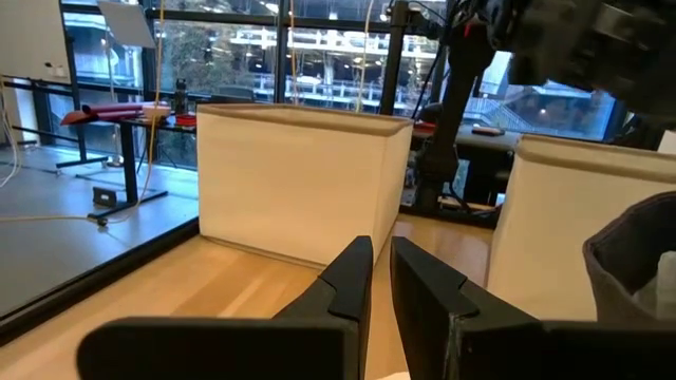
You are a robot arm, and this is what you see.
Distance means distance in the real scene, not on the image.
distance from the spot at (19, 190) to the spot at (452, 299) is roughly 4.07 metres
How much farther the spot at (19, 190) is than the spot at (38, 221) from the camera: 0.52 metres.
Comparing how far the spot at (452, 299) and the spot at (102, 137) are from the camera, the farther is the spot at (102, 137).
